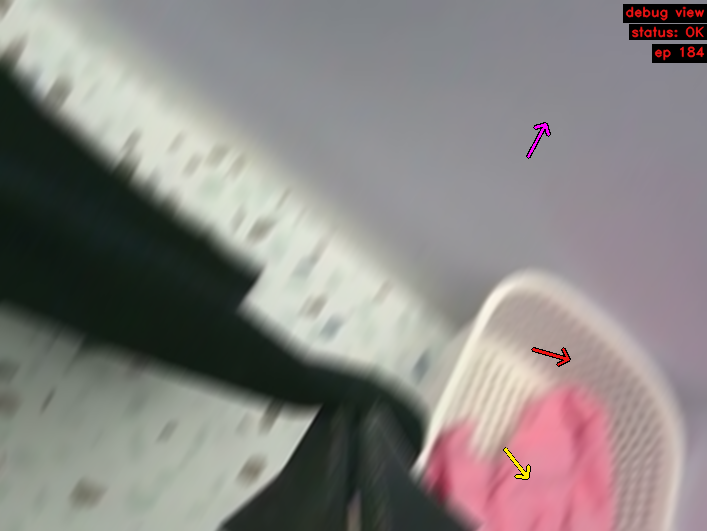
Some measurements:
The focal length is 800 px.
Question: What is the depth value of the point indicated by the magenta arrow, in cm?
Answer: 54.4 cm

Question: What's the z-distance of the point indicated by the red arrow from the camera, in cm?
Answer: 69.3 cm

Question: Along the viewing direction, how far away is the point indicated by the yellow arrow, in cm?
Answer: 62.7 cm

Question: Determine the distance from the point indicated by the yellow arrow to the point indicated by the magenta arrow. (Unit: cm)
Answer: 27.7 cm

